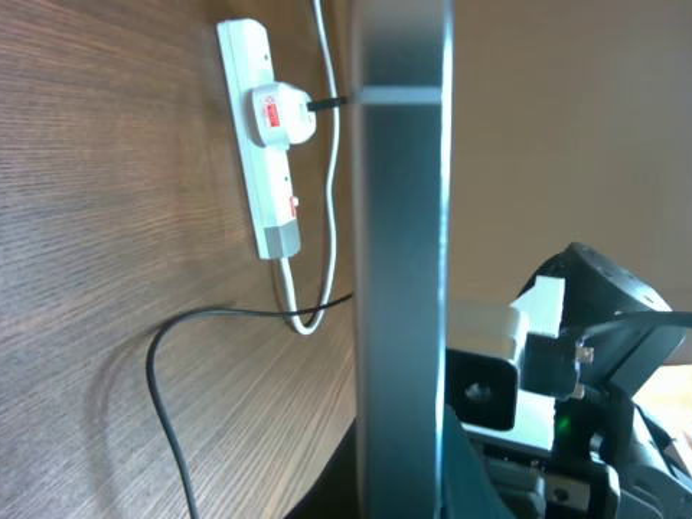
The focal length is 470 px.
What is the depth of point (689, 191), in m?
0.78
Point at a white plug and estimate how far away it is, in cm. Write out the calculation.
Pixel: (286, 121)
Endpoints: (280, 83), (286, 149)
Apparent size = sqrt((286 - 280)^2 + (149 - 83)^2) = 66 px
Actual size: about 5.3 cm
Depth = focal length * actual size / apparent size = 470 * 5.3 / 66 = 37.7 cm
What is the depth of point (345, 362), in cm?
65.6
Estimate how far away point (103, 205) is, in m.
0.25
